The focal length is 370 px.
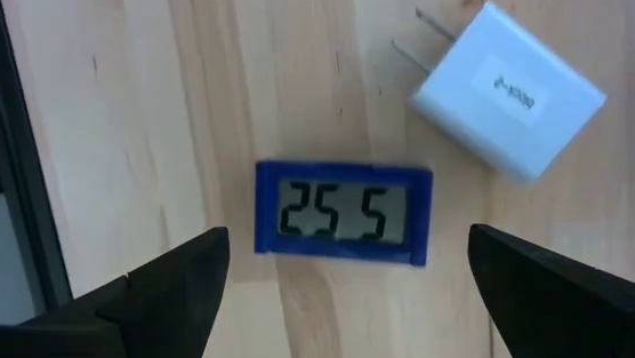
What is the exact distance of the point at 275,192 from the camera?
13.5 centimetres

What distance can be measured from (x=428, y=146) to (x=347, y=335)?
8.4cm

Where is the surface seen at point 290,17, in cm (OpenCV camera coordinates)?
(-1.0, -5.9, 13.7)

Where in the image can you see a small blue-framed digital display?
[344, 212]

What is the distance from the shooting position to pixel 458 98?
114 mm

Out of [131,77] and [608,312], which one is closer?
[608,312]

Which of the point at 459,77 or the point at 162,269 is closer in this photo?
the point at 162,269

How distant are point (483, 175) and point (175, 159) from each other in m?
0.121

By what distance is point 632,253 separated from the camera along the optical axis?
0.439 feet

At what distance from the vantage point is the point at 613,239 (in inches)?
5.28

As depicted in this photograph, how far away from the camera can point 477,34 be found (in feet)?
0.356

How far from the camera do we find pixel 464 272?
14.4cm

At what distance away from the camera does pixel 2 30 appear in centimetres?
15.3

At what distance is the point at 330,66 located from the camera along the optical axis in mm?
138

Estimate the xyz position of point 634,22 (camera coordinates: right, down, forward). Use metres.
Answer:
(0.107, -0.053, 0.122)

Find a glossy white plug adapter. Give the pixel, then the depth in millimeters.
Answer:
[507,93], 110 millimeters

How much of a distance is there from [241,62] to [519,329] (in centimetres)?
12.4

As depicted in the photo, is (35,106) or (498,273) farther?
(35,106)
